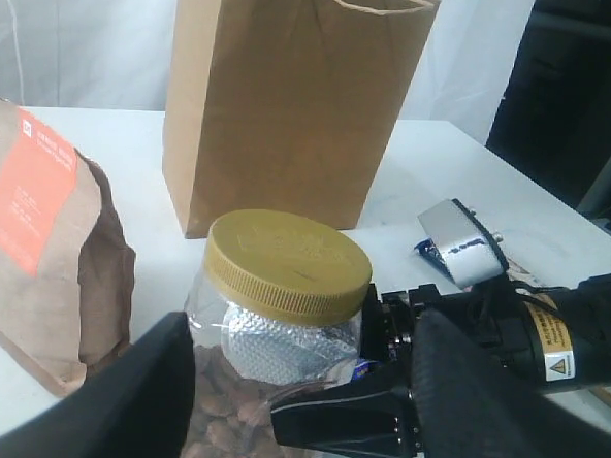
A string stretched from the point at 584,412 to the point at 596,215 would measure 227 cm.
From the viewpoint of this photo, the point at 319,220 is 59 cm away.
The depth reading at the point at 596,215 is 244 cm.
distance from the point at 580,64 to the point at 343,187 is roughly 209 cm
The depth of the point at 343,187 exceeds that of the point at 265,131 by 10 cm.
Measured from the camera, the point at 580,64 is 220 cm away.
